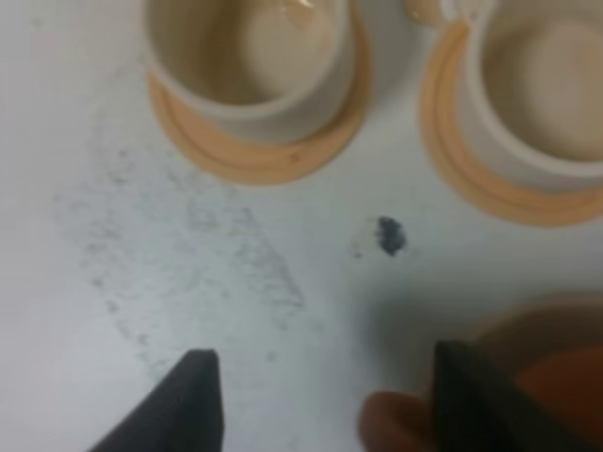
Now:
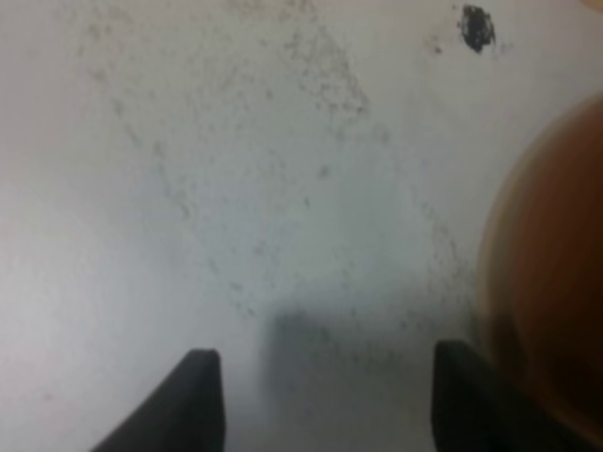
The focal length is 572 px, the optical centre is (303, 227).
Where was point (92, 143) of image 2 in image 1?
[92, 335]
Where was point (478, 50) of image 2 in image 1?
[392, 253]
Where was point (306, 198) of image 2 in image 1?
[254, 377]
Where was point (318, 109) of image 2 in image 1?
[263, 304]
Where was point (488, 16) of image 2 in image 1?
[400, 225]
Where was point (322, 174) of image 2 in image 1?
[267, 358]
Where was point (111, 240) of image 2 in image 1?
[106, 411]
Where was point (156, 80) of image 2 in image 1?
[139, 284]
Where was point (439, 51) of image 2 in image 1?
[359, 256]
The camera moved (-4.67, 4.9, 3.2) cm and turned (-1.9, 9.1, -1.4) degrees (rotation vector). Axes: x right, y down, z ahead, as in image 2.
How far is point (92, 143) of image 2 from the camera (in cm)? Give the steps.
Same point in image 1: (92, 335)
Lens distortion: small
Without the rotation = (92, 335) rotated by (1.9, -9.1, 1.4) degrees = (-20, 316)
Parallax in y = 316 - 143 = 173 px
Pixels from centre = 316 - 227 = 89 px
Depth = (focal length * move down - pixels from centre * move ahead) / parallax = (572 * 4.9 - 89 * 3.2) / 173 = (2802.8 - 284.8) / 173 = 2518 / 173 = 14.6 cm
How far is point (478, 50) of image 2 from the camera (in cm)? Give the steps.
Same point in image 1: (392, 253)
Lens distortion: small
Without the rotation = (392, 253) rotated by (1.9, -9.1, 1.4) degrees = (300, 235)
Parallax in y = 235 - 50 = 185 px
Pixels from centre = 235 - 227 = 8 px
Depth = (focal length * move down - pixels from centre * move ahead) / parallax = (572 * 4.9 - 8 * 3.2) / 185 = (2802.8 - 25.6) / 185 = 2777.2 / 185 = 15.0 cm
